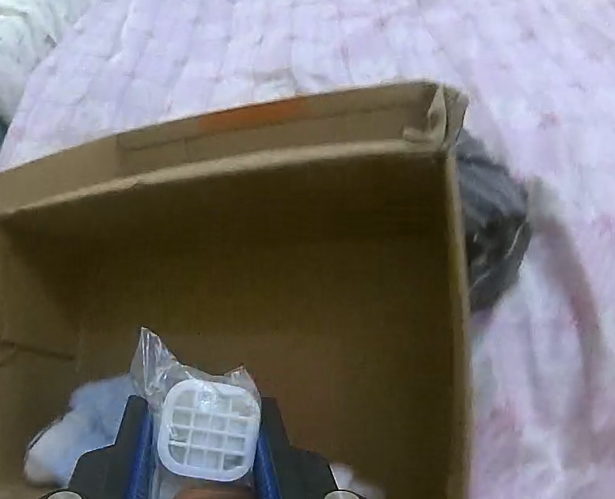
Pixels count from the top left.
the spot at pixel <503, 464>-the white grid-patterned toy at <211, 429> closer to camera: The white grid-patterned toy at <211, 429>.
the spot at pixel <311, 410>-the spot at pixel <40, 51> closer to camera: The spot at pixel <311, 410>.
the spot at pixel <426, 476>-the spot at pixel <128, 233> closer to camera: The spot at pixel <426, 476>.
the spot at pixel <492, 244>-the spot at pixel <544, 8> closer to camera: The spot at pixel <492, 244>.
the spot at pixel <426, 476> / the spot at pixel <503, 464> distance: 0.048 m.
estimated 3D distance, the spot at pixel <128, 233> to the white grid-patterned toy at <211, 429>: 0.230 m.
